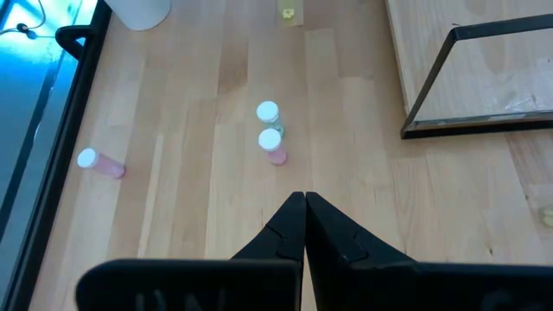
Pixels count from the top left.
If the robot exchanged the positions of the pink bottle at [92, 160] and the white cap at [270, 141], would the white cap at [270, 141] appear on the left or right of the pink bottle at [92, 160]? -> left
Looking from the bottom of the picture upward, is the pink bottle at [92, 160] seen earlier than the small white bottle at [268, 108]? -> yes
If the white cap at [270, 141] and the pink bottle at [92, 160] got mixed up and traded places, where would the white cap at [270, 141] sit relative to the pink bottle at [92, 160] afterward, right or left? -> left
